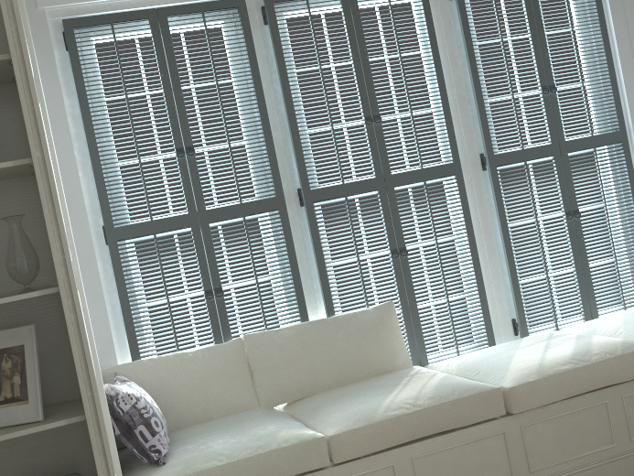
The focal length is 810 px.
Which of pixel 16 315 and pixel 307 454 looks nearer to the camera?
pixel 16 315

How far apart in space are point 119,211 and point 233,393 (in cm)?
98

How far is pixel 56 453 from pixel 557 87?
313cm

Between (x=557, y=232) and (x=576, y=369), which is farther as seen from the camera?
(x=557, y=232)

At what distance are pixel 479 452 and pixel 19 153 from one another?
214cm

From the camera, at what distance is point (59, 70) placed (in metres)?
3.63

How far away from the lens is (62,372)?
110 inches

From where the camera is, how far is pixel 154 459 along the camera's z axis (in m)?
3.03

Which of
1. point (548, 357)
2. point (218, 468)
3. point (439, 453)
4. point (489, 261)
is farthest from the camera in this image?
point (489, 261)

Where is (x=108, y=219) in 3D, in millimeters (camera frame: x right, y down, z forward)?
(-944, -85, 3622)

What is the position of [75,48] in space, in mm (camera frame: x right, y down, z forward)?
(-1089, -852, 3603)

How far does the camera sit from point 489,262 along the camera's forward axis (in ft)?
14.1

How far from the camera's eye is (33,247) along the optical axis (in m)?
2.61

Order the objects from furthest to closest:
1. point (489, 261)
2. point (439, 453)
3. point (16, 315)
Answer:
point (489, 261)
point (439, 453)
point (16, 315)

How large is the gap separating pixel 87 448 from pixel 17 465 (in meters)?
0.24

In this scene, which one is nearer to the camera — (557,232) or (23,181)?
(23,181)

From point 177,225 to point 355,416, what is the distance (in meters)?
1.21

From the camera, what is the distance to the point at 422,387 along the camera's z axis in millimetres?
3458

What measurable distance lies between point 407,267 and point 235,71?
1.28 m

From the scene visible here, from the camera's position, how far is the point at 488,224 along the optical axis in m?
4.30

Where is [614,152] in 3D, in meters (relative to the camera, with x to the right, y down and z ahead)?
(1.63, -0.47, 4.58)

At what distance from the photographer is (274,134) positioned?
395 centimetres

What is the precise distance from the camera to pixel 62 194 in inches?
111
